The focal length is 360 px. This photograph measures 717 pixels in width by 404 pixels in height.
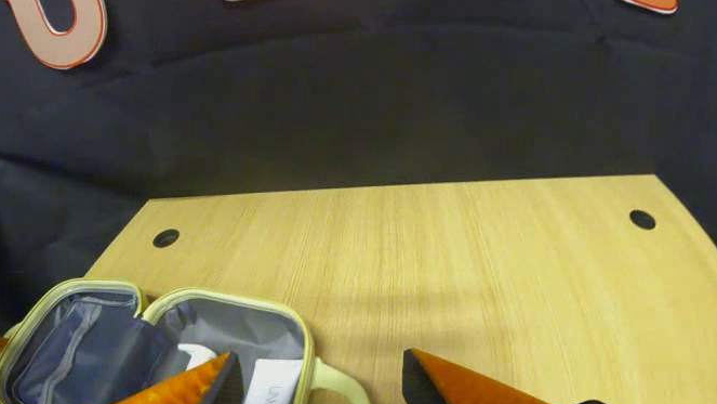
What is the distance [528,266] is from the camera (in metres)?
0.448

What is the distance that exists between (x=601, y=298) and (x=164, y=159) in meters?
0.761

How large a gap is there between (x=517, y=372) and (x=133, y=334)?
1.469 feet

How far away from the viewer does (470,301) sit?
41.7 centimetres

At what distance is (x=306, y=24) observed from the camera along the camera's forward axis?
15.31 inches

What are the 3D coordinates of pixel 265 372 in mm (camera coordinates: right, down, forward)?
(-88, 193, 301)

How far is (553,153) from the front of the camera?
524 mm

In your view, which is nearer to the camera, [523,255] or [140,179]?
[523,255]

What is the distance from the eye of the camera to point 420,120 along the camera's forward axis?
19.71 inches

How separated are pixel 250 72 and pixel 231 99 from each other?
0.201 ft

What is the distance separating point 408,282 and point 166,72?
496 mm

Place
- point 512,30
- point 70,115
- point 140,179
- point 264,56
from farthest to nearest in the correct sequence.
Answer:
point 140,179 > point 70,115 > point 264,56 > point 512,30

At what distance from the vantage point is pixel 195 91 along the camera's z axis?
465mm

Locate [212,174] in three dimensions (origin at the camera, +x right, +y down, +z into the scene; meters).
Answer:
(-0.267, -0.058, 0.600)

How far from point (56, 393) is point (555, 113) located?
0.847 meters

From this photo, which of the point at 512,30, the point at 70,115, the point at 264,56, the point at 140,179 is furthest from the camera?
the point at 140,179

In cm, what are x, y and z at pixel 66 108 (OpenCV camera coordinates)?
(-54.3, -20.9, 46.5)

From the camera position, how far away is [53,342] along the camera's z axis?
12.80 inches

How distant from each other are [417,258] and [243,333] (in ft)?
0.872

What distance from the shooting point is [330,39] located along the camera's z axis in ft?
1.329

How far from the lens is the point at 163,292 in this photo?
0.477m

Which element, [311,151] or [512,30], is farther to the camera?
[311,151]

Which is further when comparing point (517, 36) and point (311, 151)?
point (311, 151)
